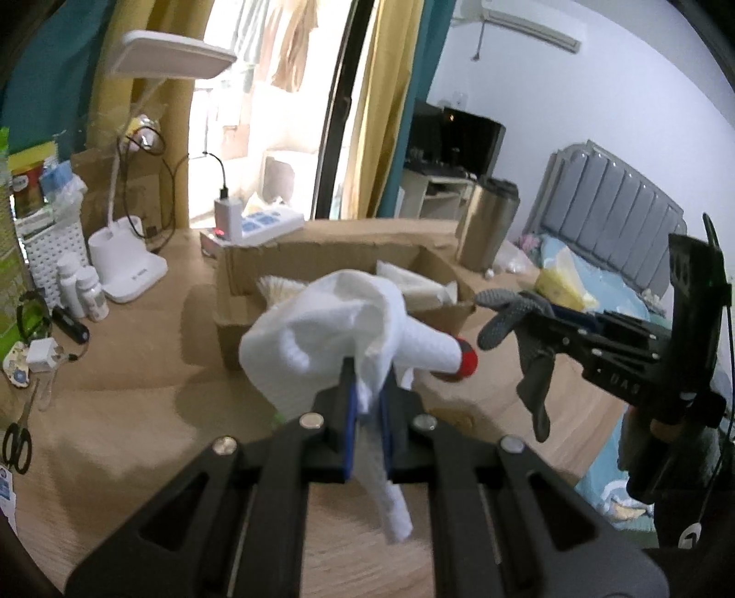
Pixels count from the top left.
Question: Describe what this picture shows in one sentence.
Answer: A black gripper holds a white cloth over a wooden desk in a bedroom, with a second black gripper device on the right and a bed in the background.

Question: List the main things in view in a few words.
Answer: Cloth, grippers, cardboard box, lamp, tumbler, scissors, power strip, curtains, bed, air conditioner.

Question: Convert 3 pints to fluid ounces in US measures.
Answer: 48 US fluid ounces

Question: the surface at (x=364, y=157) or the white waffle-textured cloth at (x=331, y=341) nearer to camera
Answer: white waffle-textured cloth at (x=331, y=341)

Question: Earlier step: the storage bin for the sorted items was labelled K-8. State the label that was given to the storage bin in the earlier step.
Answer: The storage bin was labelled K-8.

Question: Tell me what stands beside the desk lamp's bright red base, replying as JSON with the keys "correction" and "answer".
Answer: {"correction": "The lamp's base is white, not red.", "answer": "small white bottles"}

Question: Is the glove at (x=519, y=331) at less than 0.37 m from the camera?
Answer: yes

